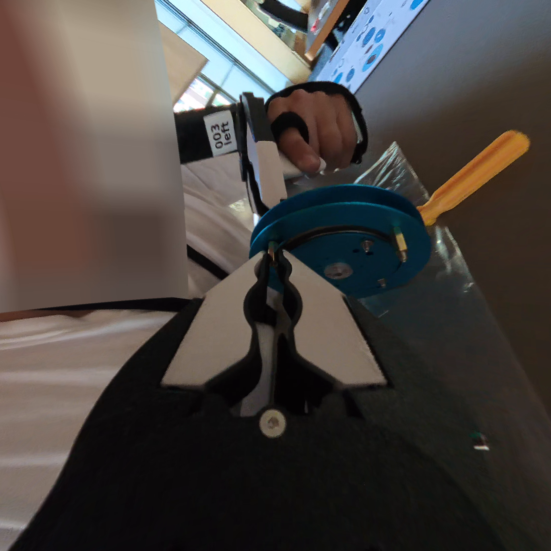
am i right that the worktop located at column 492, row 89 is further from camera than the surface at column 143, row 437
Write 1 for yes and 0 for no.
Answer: 1
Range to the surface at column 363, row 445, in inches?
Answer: Close to 1.9 in.
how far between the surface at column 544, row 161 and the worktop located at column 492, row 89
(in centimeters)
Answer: Around 9.1 cm.
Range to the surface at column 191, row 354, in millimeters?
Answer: Looks like 71 mm.
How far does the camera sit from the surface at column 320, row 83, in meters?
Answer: Around 0.218 m.
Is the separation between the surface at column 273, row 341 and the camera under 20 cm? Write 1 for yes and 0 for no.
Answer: 0
